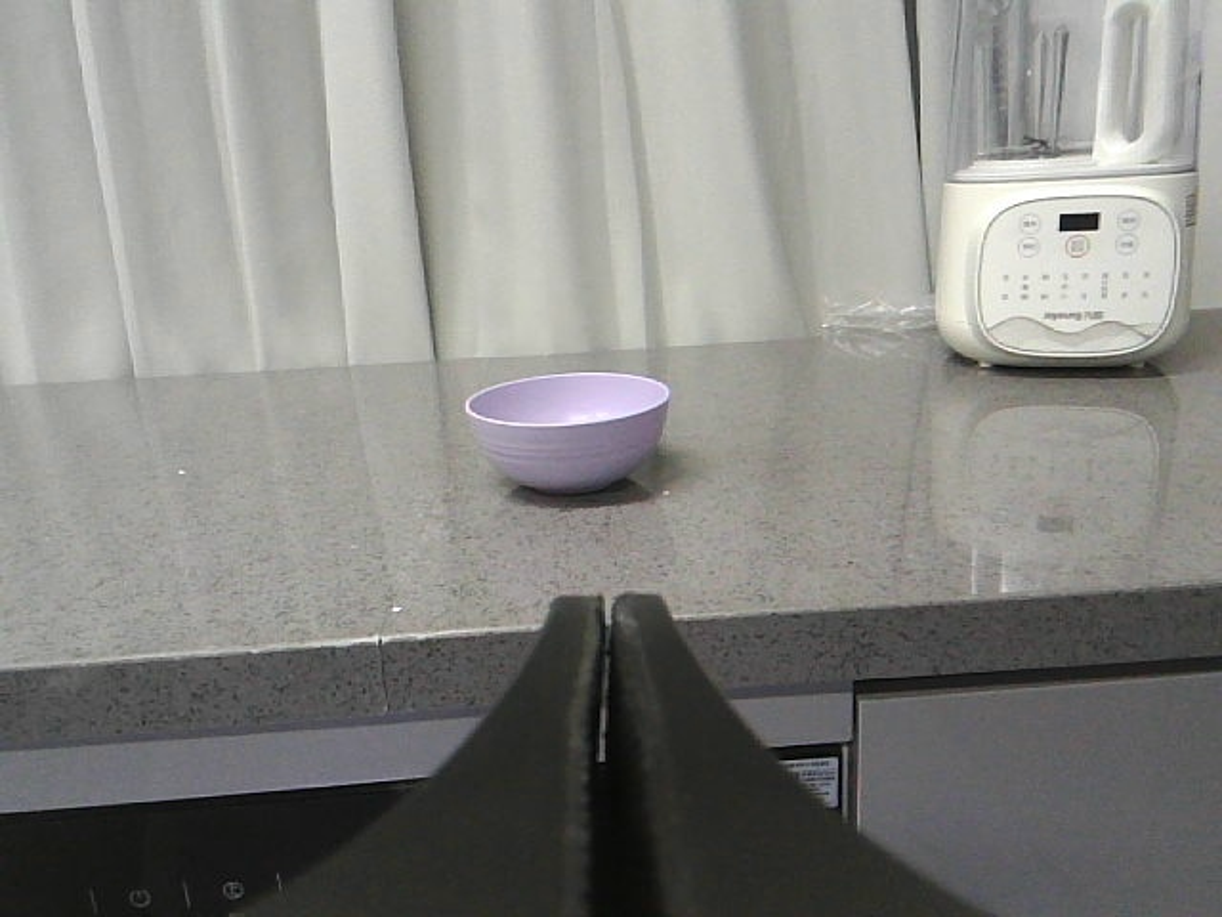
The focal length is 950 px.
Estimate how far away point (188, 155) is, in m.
1.003
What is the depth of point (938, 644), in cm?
45.1
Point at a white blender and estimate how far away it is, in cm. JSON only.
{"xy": [1075, 94], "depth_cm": 83.7}
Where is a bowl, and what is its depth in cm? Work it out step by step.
Position in the image: (569, 430)
Edge pixels: (474, 432), (661, 432)
Size in pixels = 661 - 474 = 187 px
Real size ≈ 11.5 cm
Distance from the camera = focal length × real size / size in pixels = 950 × 11.5 / 187 = 58.4 cm
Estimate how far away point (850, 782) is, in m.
0.491
